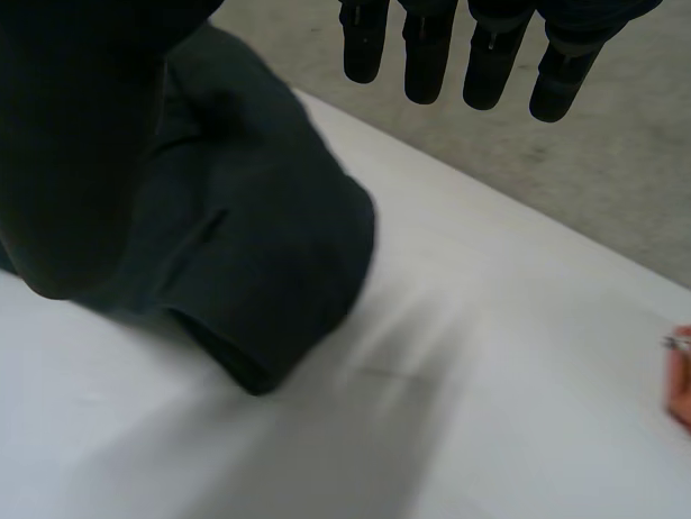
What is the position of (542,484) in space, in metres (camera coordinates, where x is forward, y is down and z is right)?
(0.210, 0.107, 0.094)

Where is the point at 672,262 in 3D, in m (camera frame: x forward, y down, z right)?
(0.590, 0.004, 0.439)

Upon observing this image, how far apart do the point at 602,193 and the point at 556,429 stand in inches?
18.47

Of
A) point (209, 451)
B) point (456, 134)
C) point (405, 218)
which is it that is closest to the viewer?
point (209, 451)

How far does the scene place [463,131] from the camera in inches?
26.50

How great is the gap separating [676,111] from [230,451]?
0.64 metres

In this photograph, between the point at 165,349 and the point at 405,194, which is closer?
the point at 165,349

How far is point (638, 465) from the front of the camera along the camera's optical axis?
0.802 ft

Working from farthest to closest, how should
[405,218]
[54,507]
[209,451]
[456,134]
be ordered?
[456,134], [405,218], [209,451], [54,507]

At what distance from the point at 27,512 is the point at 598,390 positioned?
0.31 meters

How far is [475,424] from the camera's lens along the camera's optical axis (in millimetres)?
228

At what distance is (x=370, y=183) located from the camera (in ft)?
1.56

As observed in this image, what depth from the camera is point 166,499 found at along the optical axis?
5.90 inches

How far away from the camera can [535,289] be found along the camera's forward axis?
40.0cm

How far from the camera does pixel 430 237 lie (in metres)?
0.41

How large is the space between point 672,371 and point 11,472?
1.370 feet

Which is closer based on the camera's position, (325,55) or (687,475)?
(687,475)

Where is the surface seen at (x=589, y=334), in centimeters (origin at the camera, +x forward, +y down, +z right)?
(36.0, 6.1, 19.9)

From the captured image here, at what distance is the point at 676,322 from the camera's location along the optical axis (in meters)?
0.46

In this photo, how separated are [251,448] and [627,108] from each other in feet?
2.03

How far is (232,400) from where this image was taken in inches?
7.54

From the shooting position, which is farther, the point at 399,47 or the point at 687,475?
the point at 399,47

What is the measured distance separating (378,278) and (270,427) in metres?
0.15
